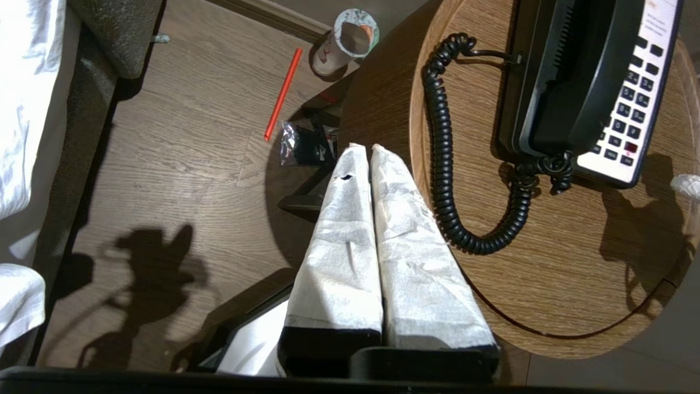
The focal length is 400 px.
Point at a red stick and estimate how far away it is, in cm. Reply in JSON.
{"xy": [297, 52], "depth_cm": 93.9}
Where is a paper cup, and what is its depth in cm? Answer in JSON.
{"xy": [352, 38], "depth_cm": 79.6}
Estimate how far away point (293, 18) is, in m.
0.87
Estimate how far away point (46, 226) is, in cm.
51.4
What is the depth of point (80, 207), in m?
0.77
